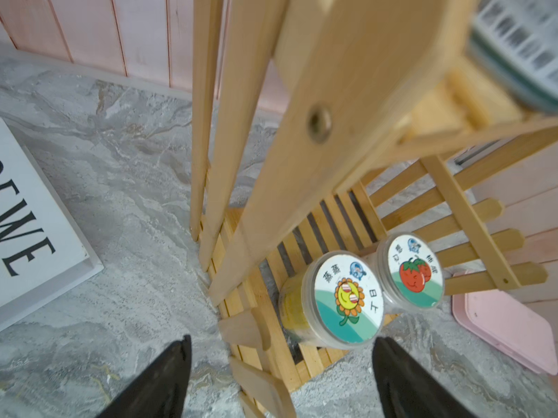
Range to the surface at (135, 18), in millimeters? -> Around 317 mm.
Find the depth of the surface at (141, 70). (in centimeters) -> I'd say 37.1 cm.
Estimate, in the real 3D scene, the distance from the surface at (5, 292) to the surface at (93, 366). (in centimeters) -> roughly 9.3 cm
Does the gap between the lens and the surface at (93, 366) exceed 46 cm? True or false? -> False
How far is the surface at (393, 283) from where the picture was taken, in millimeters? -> That's 233 mm.
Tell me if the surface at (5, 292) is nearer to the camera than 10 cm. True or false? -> False
